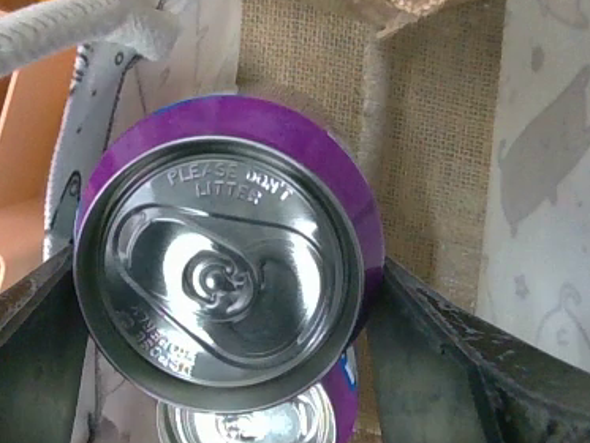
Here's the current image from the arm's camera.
| measured distance the purple can @ (223, 283) to the canvas bag @ (429, 78) | 18 cm |
| the spot at pixel (37, 364) camera range | 10 cm |
| the canvas bag @ (429, 78) vs the purple can @ (223, 283) nearer camera | the purple can |
| distance the spot at pixel (321, 361) to the spot at pixel (264, 62) | 18 cm |
| farther target (the spot at pixel (264, 62), the spot at pixel (51, 302)) | the spot at pixel (264, 62) |
| nearest to cam (the spot at pixel (317, 173)|the spot at pixel (67, 212)) | the spot at pixel (317, 173) |
